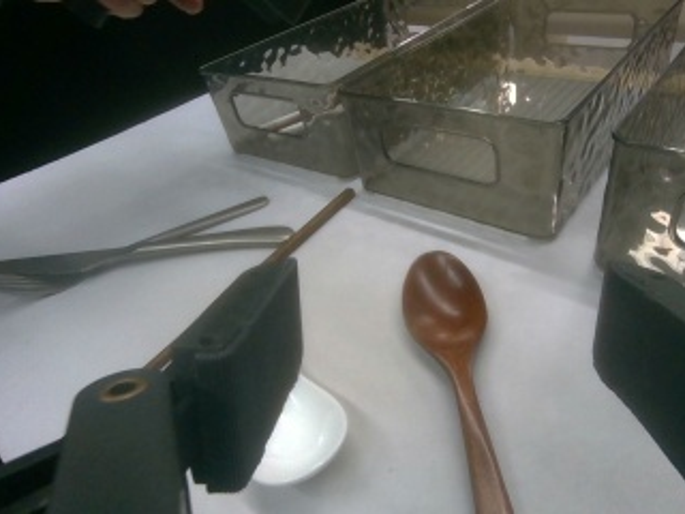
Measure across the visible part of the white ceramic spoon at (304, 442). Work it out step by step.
Actual span ~ 4.0 cm
Edges: (283, 485), (329, 394)
Span in the image = sqrt((329 - 283)**2 + (485 - 394)**2) = 102 px
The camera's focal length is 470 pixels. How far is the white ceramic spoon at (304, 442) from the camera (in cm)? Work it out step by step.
Distance from the camera = focal length * actual span / span in the image = 470 * 4.0 / 102 = 18.4 cm
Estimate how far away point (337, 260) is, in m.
0.293
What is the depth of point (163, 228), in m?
0.350
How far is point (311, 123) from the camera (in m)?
0.347
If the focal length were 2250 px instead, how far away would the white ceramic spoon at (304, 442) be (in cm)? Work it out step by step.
Distance from the camera = focal length * actual span / span in the image = 2250 * 4.0 / 102 = 88.2 cm
